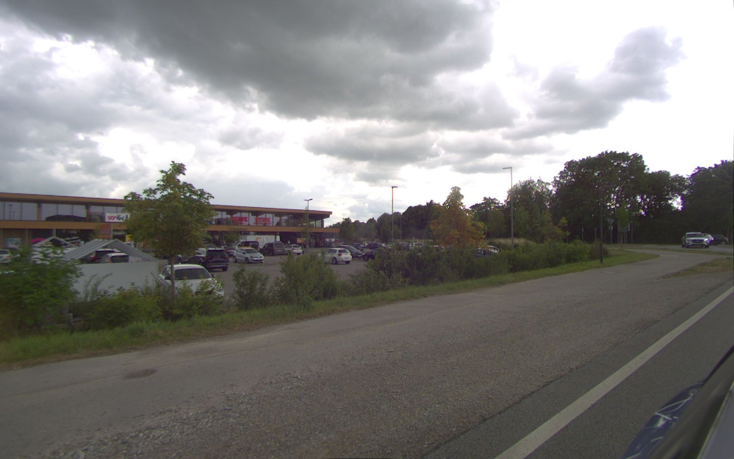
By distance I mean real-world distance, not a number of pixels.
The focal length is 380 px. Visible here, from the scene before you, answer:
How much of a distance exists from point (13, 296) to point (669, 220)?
81.7m

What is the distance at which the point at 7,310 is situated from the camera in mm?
7669

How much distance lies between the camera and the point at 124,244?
12.3m

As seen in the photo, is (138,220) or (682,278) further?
(682,278)

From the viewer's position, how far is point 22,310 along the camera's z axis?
24.7ft

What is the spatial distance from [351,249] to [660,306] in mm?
36527

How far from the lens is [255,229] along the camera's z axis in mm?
68980

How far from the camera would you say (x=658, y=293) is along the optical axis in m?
9.59

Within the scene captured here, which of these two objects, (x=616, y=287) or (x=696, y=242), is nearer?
(x=616, y=287)

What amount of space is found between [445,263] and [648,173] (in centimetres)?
6830

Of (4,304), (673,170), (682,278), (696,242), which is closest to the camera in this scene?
(4,304)

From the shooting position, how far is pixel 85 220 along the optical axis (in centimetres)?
5945

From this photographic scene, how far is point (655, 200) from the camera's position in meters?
77.6

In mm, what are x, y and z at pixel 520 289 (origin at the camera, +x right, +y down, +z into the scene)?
(4561, 1799, 10965)

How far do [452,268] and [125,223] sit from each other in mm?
13284

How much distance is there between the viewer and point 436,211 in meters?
21.4

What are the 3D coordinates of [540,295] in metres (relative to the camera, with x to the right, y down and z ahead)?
(4.60, 1.76, 9.79)

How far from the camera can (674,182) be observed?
66.9m

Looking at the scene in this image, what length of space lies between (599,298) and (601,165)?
7504 cm

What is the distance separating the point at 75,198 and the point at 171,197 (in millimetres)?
58976

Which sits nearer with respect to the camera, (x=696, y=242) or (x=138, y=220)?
(x=138, y=220)

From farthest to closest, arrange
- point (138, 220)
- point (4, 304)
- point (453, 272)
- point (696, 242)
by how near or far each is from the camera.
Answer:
1. point (696, 242)
2. point (453, 272)
3. point (138, 220)
4. point (4, 304)

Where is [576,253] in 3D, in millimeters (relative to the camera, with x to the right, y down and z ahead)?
(14002, 1766, 24742)
